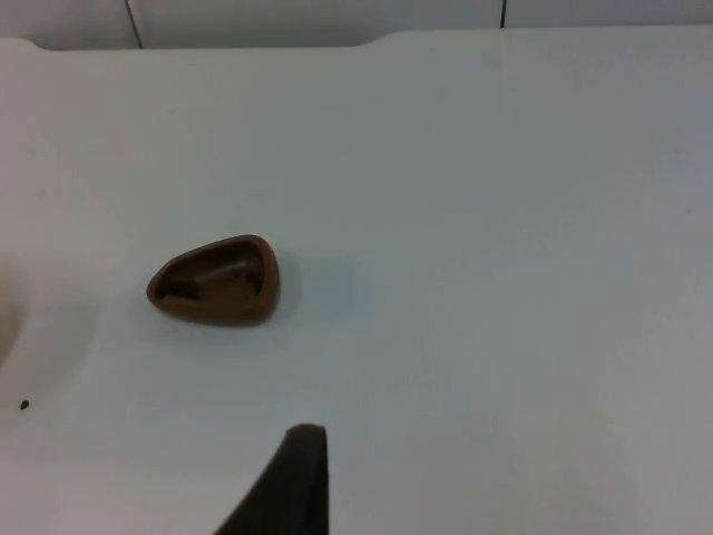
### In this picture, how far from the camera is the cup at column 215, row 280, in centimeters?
~50.8 cm

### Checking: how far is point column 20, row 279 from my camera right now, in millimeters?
~533 mm

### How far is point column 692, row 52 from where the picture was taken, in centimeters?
~67.7 cm

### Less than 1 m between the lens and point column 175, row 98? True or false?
True

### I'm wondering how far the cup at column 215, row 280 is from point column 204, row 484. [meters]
~0.157 m

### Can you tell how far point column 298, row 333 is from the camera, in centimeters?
~48.2 cm

